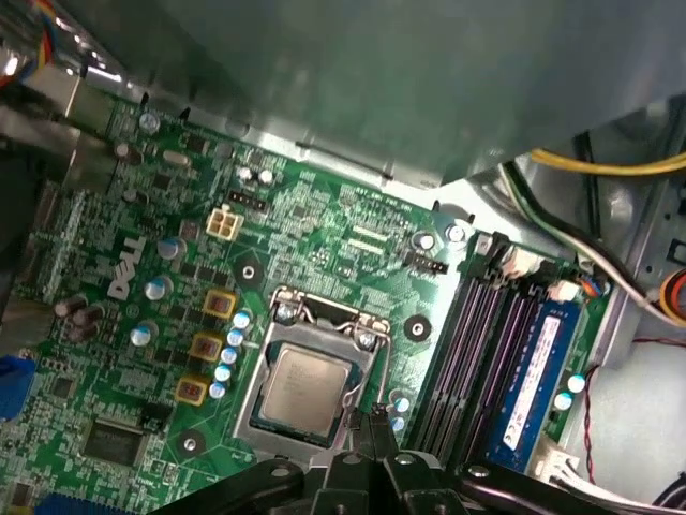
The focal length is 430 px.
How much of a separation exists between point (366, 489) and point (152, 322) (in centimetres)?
11.9

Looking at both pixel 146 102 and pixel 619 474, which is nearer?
pixel 146 102

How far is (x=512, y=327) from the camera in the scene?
7.05 inches

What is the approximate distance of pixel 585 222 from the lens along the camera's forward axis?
0.20 meters

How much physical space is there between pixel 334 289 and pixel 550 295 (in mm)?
88

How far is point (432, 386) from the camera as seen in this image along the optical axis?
181 mm

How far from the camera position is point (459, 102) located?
9.3 centimetres

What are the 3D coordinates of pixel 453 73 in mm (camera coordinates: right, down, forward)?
(21, -37, 81)

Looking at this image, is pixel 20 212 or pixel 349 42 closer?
pixel 349 42

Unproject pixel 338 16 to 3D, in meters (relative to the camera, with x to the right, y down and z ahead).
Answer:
(-0.001, -0.044, 0.075)

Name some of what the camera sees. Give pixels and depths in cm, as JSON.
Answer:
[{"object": "cpu", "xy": [306, 393], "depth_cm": 17.2}, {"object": "green motherboard", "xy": [331, 236], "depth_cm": 17.7}]

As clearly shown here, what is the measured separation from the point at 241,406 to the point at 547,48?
0.520 ft

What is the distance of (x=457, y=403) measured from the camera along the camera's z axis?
0.590 ft

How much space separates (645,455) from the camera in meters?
0.21

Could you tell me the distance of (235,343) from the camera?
0.547 feet

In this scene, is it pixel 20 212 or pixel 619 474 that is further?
pixel 619 474

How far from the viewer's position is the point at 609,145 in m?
0.20

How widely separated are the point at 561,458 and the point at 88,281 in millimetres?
201
